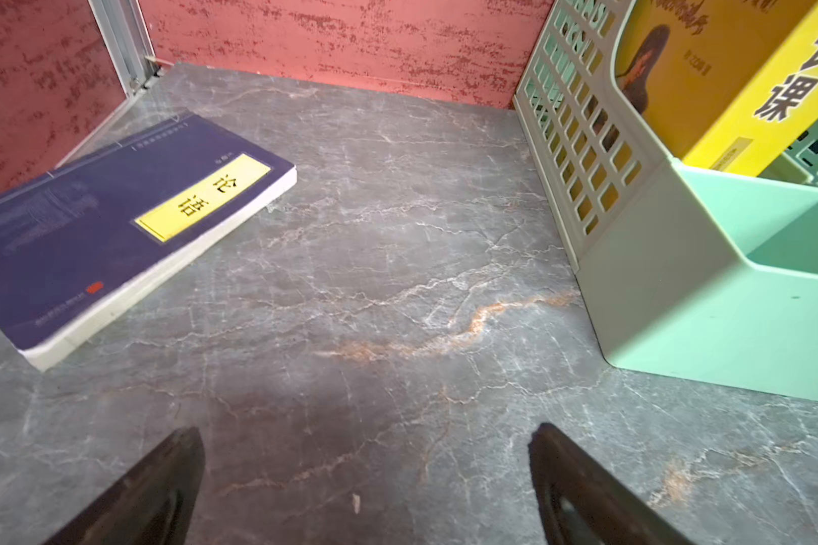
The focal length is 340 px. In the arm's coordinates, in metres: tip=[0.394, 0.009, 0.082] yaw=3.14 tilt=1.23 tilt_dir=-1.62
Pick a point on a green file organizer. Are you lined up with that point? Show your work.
Green file organizer: at (700, 284)
Going straight down, the gripper lands at: (346, 494)
Error right in the picture ≈ 0.148 m
Error up in the picture ≈ 0.062 m
Picture right, in the arm's axes = (cos(yaw), sin(yaw)) = (cos(3.14), sin(3.14)) = (-1.000, 0.002)
Picture up, in the arm's axes = (-sin(yaw), cos(yaw)) = (-0.002, -1.000)
Move = error right × picture right + error up × picture up = 0.148 × (-1.000, 0.002) + 0.062 × (-0.002, -1.000) = (-0.148, -0.062) m
Goal = tip + move = (0.394, 0.009) + (-0.148, -0.062) = (0.246, -0.053) m
Length of the move = √((-0.148)² + (-0.062)²) = 0.160 m
Lined up (within 0.02 m)? 0.160 ≥ 0.02, so no
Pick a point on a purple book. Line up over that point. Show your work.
Purple book: at (93, 242)
Going straight down, the gripper lands at: (346, 494)
Error right in the picture ≈ -0.155 m
Error up in the picture ≈ 0.113 m
Picture right, in the arm's axes = (cos(yaw), sin(yaw)) = (cos(3.14), sin(3.14)) = (-1.000, 0.002)
Picture up, in the arm's axes = (-sin(yaw), cos(yaw)) = (-0.002, -1.000)
Move = error right × picture right + error up × picture up = -0.155 × (-1.000, 0.002) + 0.113 × (-0.002, -1.000) = (0.155, -0.113) m
Goal = tip + move = (0.394, 0.009) + (0.155, -0.113) = (0.549, -0.104) m
Length of the move = √(0.155² + (-0.113)²) = 0.192 m
Already lined up (within 0.02 m)? 0.192 ≥ 0.02, so no
